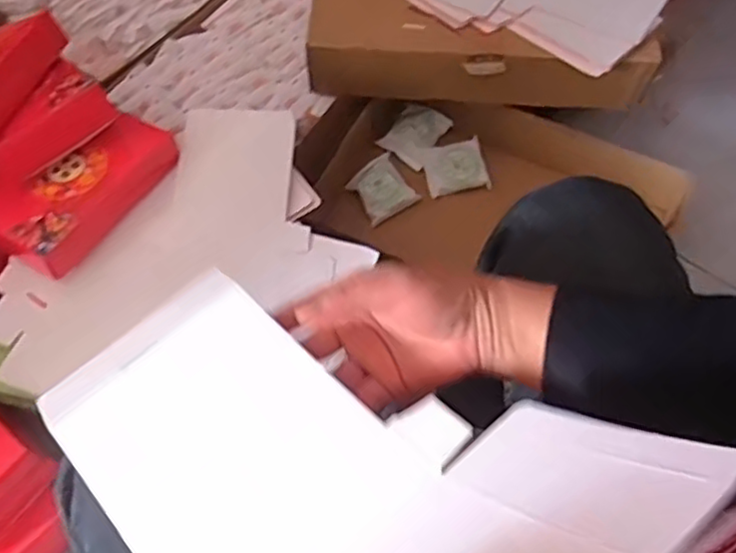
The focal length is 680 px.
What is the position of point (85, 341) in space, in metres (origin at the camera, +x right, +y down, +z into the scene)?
(-0.283, 0.065, 0.684)

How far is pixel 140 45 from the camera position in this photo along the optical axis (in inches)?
42.63

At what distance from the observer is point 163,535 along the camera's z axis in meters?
0.327

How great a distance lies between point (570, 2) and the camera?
37.07 inches

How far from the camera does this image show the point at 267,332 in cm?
38.8

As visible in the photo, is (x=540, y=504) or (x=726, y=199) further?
(x=726, y=199)

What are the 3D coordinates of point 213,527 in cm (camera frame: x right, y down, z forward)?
(-7.4, 12.1, 33.0)

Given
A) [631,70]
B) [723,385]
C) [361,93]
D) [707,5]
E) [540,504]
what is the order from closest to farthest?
[540,504], [723,385], [631,70], [361,93], [707,5]

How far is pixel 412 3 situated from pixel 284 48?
223 millimetres

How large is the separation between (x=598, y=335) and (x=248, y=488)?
0.203m

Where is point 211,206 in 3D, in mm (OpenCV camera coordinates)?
(-173, -78, 756)

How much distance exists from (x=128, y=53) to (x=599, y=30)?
70.9 cm

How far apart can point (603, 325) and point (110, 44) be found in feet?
3.219

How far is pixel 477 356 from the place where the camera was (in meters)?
0.389

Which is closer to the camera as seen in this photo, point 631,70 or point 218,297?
point 218,297

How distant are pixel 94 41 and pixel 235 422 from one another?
0.945m

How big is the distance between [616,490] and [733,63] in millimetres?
1297

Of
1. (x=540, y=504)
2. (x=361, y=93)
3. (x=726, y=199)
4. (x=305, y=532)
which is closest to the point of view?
(x=540, y=504)

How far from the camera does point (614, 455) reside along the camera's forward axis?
10.49 inches

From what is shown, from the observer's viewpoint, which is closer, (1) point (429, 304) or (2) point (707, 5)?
(1) point (429, 304)

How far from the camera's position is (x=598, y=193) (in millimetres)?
492

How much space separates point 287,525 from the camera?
0.327 m

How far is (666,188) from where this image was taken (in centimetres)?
102.6
